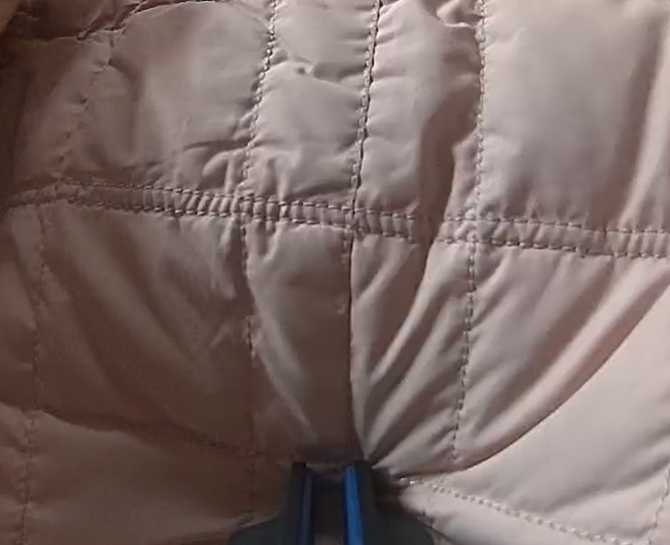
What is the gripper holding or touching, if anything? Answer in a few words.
The quilted fabric
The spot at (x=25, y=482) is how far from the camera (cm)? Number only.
11.7
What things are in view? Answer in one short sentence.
A pale quilted fabric item with stitched seams and the tips of a dark and blue gripper are in view.
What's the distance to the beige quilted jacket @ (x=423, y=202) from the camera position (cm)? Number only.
11.7
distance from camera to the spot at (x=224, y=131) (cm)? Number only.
13.0
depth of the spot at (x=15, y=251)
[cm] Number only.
13.2
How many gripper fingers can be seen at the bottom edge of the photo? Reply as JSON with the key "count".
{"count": 2}
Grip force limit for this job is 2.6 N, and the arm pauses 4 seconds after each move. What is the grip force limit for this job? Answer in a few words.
2.6 N
